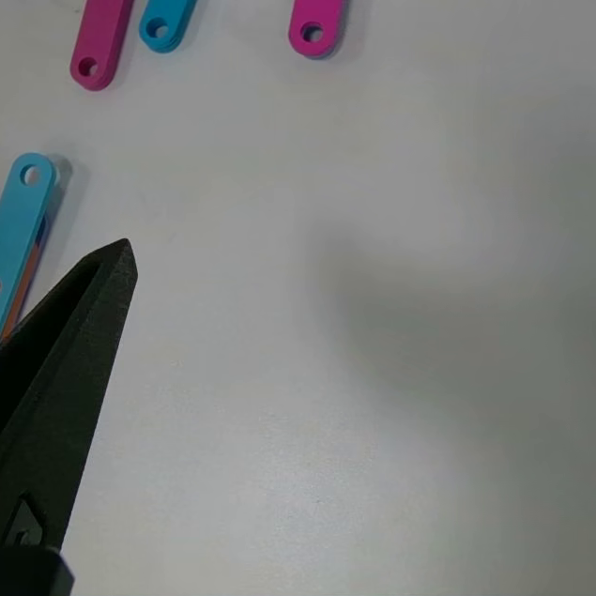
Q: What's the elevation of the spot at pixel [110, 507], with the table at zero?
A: It's 0.0 centimeters up.
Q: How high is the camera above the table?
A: The camera is at 24.1 centimeters.
